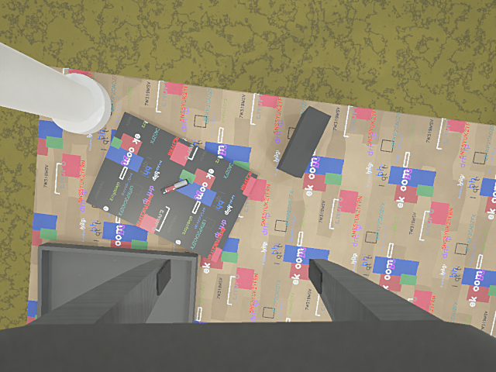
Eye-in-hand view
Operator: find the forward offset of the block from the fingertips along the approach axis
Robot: 20.6 cm.
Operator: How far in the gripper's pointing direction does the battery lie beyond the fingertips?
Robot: 23.8 cm.
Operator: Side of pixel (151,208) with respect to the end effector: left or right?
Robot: Left.
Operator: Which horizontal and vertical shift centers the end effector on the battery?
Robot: Left: 10.4 cm and up: 2.5 cm.
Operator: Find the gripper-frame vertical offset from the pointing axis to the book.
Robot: Up: 5.8 cm.
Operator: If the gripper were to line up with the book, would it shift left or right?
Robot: Left.
